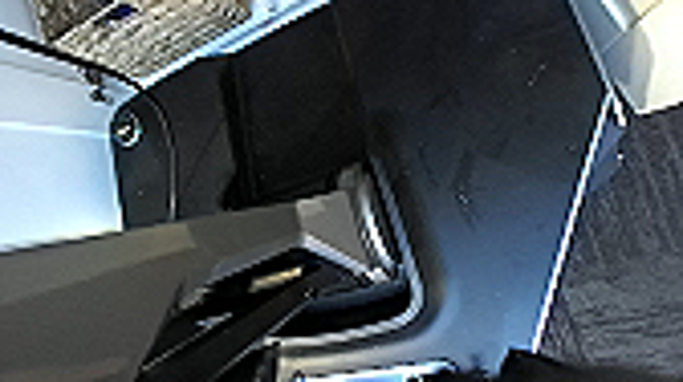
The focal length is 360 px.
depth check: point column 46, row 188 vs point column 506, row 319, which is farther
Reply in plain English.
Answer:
Point column 46, row 188 is deeper.
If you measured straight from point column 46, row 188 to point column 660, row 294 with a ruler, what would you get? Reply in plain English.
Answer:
Roughly 1006 millimetres.
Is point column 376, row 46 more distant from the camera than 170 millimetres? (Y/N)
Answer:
Y
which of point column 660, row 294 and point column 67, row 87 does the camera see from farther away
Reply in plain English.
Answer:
Looks like point column 67, row 87.
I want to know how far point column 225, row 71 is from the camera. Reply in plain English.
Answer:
About 522 millimetres.
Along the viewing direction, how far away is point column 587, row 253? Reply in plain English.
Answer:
Point column 587, row 253 sits about 585 millimetres away.
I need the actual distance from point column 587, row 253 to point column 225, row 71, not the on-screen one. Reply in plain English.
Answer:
649 millimetres or so.
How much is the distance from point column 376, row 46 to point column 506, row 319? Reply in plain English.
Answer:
Close to 330 millimetres.
